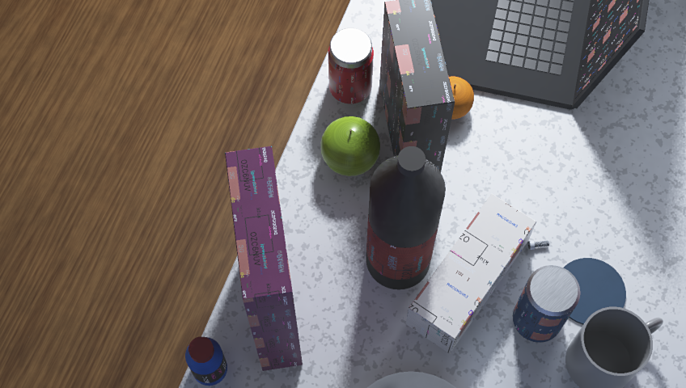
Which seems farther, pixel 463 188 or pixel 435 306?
pixel 463 188

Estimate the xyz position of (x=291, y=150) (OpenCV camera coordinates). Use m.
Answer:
(-0.073, -0.062, 1.486)

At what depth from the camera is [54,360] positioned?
210.1 centimetres

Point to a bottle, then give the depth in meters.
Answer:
[206,360], 1.272 meters

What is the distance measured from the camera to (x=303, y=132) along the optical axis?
1498 mm

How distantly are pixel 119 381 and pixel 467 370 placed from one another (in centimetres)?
96.2

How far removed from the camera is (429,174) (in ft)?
3.830

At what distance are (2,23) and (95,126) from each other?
0.365 m

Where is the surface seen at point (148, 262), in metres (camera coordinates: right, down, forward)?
(-0.409, 0.144, 2.187)

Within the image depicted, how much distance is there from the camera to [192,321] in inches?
84.04

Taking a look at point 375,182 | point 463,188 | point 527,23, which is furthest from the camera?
point 527,23

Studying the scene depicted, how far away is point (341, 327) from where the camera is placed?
1378mm

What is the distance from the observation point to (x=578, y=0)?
5.174ft

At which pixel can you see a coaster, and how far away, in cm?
[595,287], 139.7 cm

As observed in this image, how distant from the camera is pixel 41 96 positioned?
2.351m

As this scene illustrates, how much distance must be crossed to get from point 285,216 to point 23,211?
3.274ft

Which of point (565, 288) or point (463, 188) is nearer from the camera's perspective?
point (565, 288)

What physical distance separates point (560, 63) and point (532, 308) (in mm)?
429

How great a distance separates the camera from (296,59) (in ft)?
7.845
